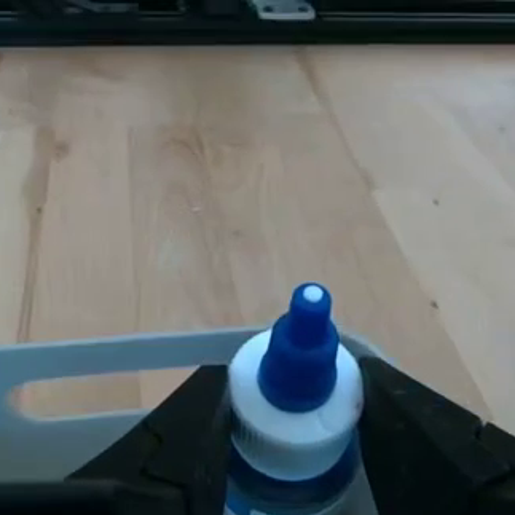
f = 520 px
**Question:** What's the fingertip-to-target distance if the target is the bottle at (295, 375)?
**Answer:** 21 mm in a straight line.

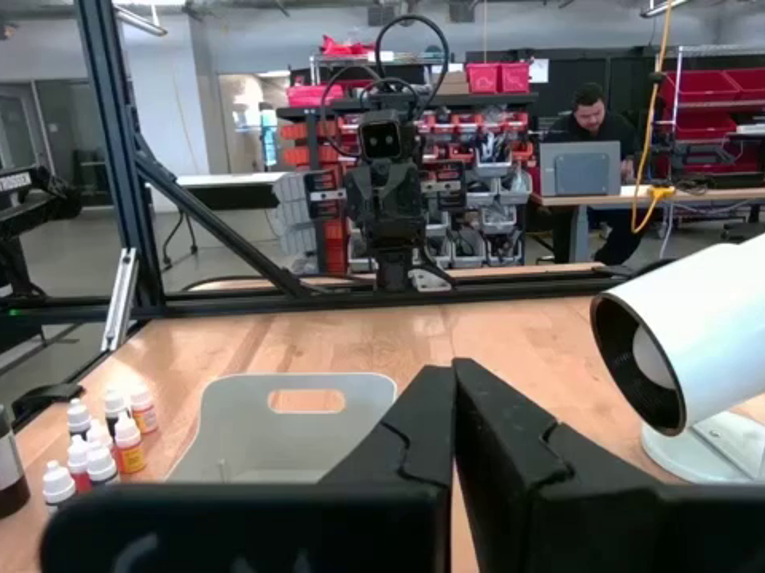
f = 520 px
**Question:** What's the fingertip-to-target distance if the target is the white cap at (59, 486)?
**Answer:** 352 mm in a straight line.

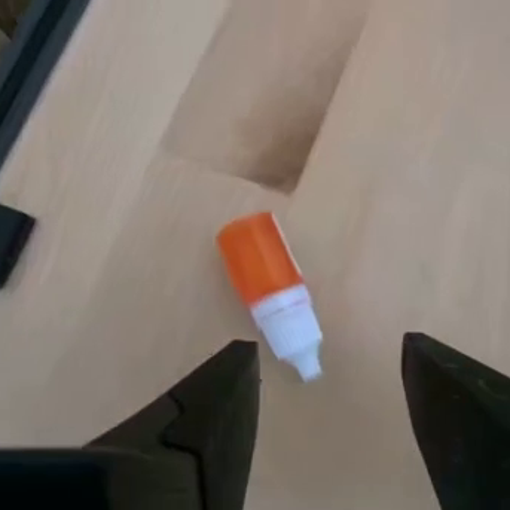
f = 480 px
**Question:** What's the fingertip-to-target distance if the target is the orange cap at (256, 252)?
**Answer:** 42 mm in a straight line.

